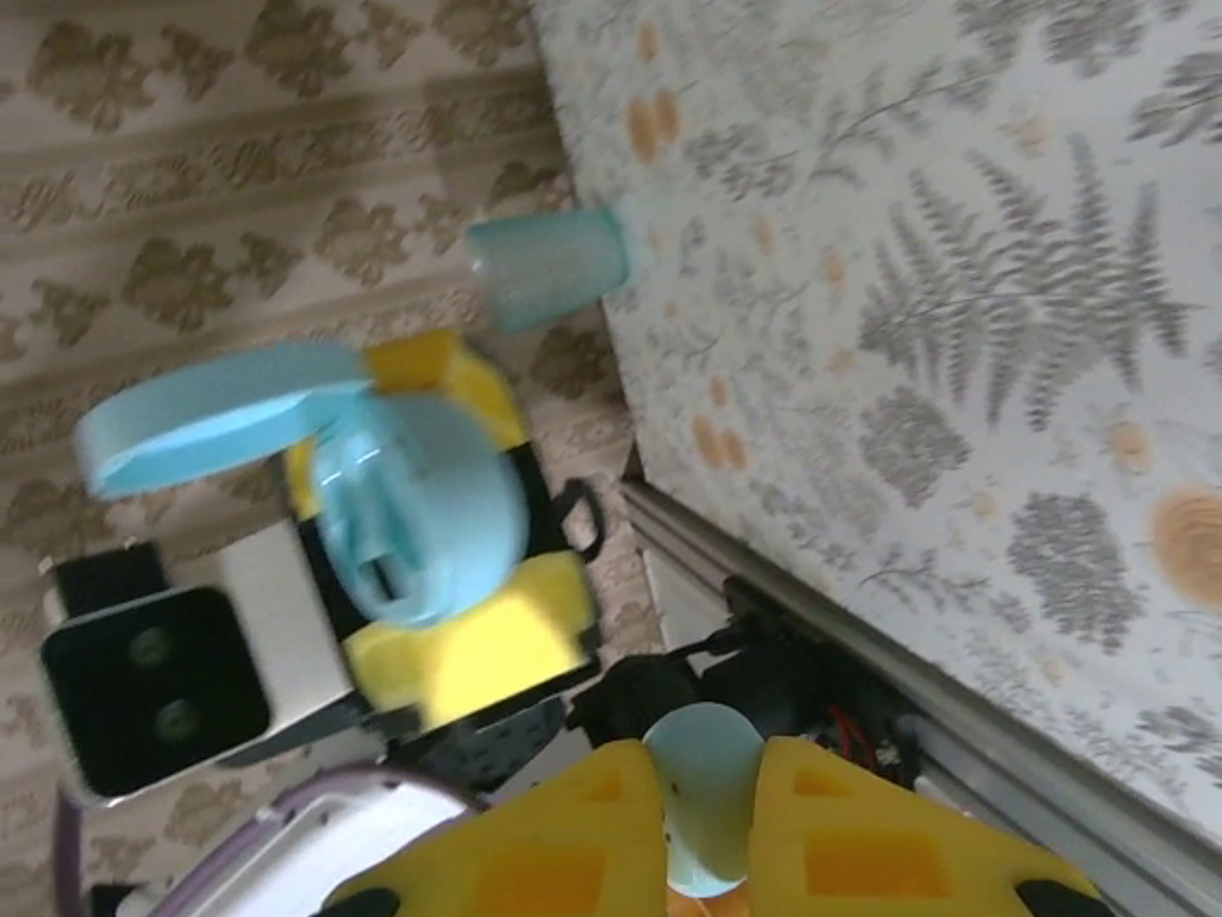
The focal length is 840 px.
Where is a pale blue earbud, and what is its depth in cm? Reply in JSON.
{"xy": [706, 801], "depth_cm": 8.4}
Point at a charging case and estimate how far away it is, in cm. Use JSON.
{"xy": [414, 515], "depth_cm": 12.9}
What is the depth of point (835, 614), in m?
0.501
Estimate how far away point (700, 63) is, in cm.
41.7
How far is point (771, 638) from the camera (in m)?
0.540
